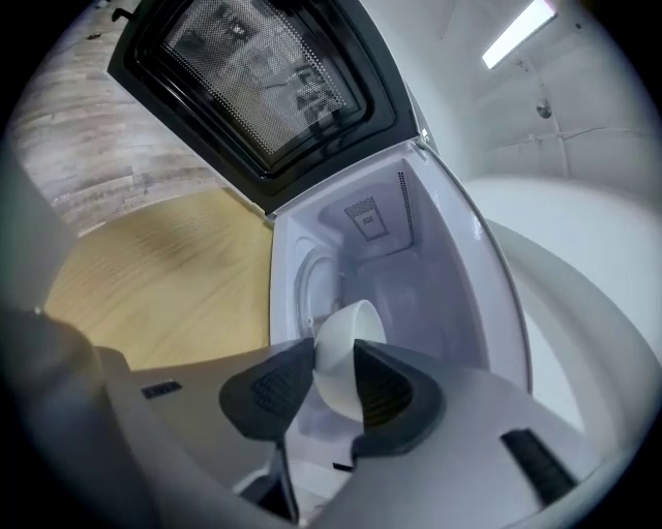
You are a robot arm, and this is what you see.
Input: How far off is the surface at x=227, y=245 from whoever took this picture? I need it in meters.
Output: Approximately 0.177 m.
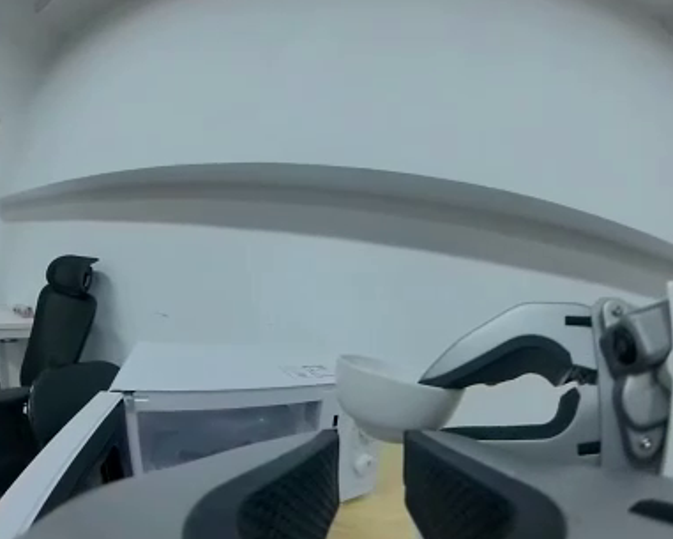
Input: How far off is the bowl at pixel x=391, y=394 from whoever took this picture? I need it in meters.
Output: Approximately 0.148 m.
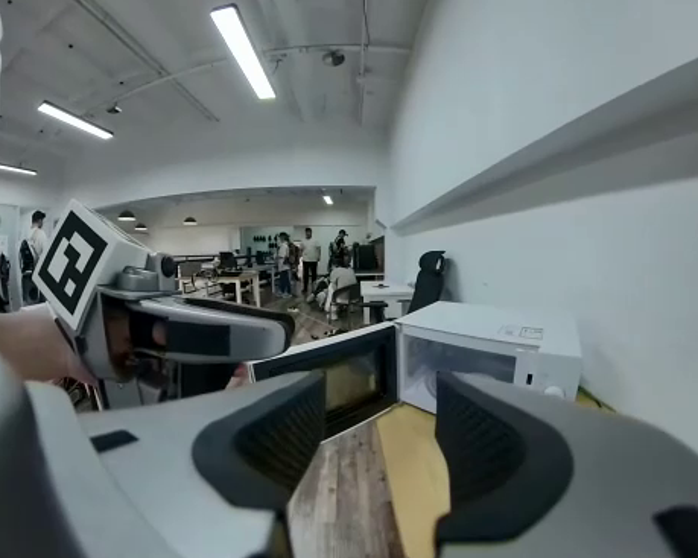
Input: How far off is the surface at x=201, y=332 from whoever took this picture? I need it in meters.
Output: Approximately 0.130 m.
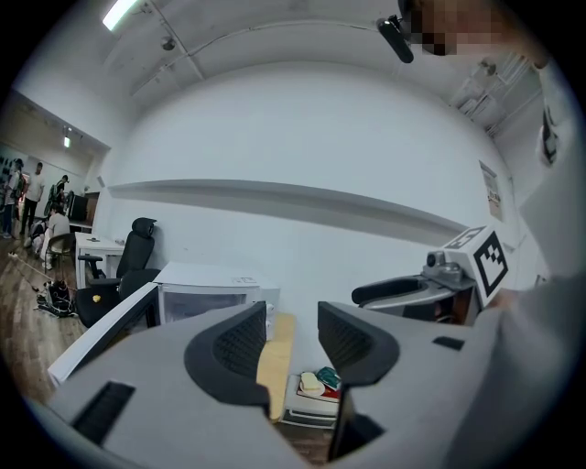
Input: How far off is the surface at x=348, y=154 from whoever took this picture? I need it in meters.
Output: Approximately 0.686 m.
